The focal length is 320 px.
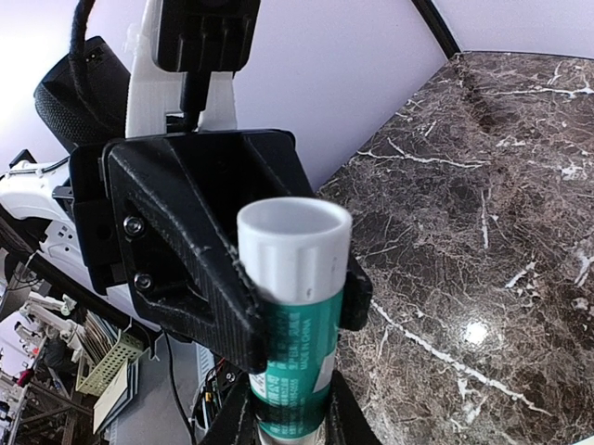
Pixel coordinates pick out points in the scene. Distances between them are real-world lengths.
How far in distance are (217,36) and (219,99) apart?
32mm

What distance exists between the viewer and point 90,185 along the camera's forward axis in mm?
108

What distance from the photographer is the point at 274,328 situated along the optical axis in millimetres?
63

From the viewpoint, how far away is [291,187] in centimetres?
9.6

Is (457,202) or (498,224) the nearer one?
(498,224)

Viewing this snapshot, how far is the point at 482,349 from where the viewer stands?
0.776 ft

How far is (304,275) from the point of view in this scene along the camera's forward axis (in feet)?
0.194

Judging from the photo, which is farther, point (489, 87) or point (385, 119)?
point (385, 119)

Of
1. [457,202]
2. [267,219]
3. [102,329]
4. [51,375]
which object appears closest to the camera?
[267,219]

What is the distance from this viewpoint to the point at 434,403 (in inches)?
9.29

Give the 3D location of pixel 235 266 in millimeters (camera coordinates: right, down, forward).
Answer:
(-11, 9, 64)

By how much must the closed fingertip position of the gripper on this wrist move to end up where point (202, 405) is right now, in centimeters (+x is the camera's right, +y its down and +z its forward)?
(-13.6, 23.7, 34.2)

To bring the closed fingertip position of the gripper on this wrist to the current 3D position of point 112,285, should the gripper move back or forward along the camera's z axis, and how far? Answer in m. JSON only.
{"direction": "forward", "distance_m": 0.030}

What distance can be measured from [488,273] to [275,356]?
29.8cm

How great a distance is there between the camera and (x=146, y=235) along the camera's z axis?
9.9 centimetres

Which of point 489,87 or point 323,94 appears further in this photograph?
point 323,94

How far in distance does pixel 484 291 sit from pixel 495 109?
0.305 m

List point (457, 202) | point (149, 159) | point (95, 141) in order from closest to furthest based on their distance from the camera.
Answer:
point (149, 159)
point (95, 141)
point (457, 202)

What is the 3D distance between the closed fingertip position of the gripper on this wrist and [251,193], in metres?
0.069

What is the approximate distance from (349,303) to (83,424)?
3740 millimetres

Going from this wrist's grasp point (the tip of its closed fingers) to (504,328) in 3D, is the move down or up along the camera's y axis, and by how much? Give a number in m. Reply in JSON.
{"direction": "down", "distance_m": 0.044}

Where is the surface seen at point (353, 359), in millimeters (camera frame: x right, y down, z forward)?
(73, 154, 332)

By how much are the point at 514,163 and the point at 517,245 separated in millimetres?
122

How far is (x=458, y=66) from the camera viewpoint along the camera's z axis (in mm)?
540

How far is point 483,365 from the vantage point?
0.744 ft

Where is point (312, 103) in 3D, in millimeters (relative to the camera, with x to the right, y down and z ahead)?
(48, -236, 595)

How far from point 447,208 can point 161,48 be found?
374mm
